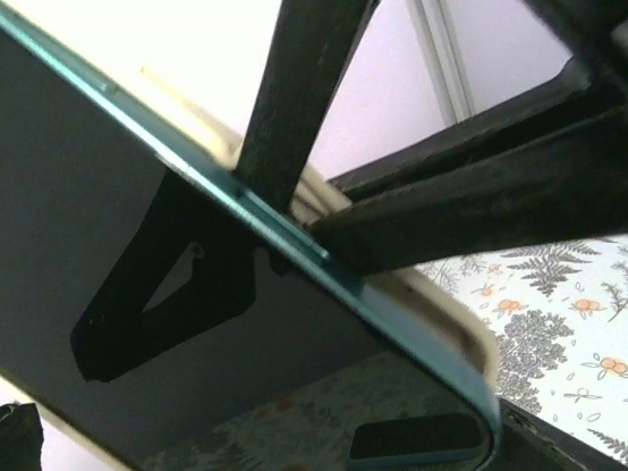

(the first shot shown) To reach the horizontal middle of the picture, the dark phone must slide left.
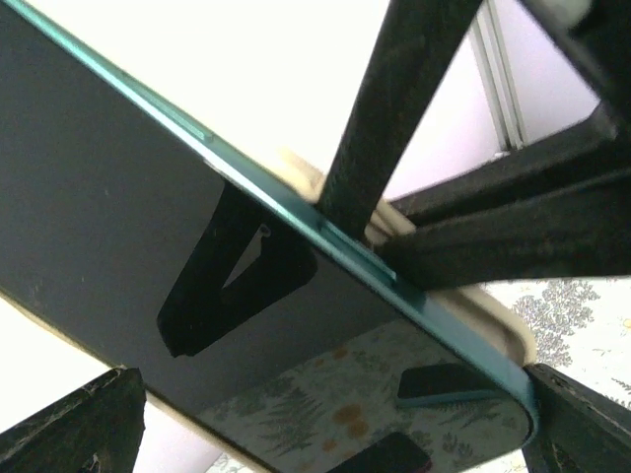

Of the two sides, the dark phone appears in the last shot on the right.
